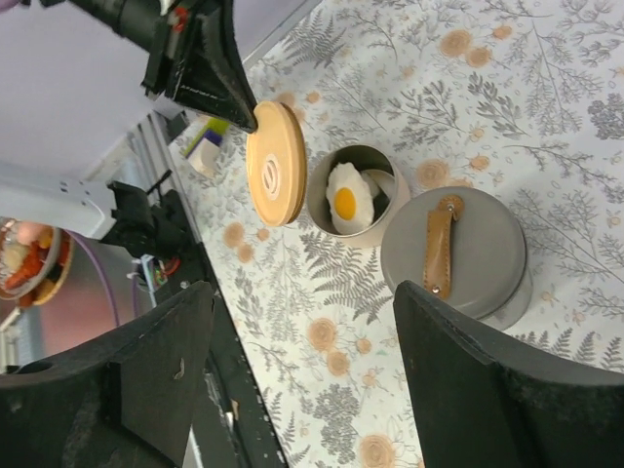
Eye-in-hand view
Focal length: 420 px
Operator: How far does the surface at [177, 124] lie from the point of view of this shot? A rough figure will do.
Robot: 32 inches
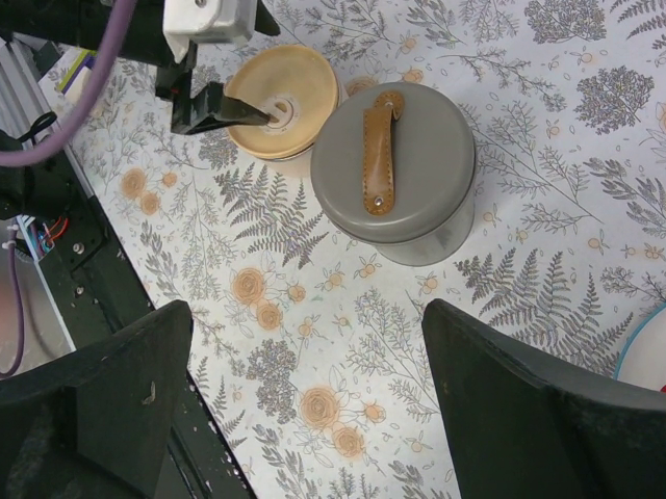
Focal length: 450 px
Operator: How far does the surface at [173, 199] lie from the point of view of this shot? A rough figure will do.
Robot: 21 inches
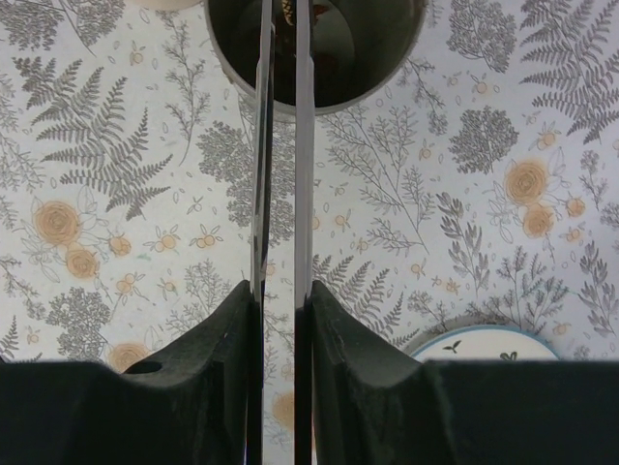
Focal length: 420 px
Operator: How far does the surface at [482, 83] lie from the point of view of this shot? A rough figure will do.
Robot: 15 inches
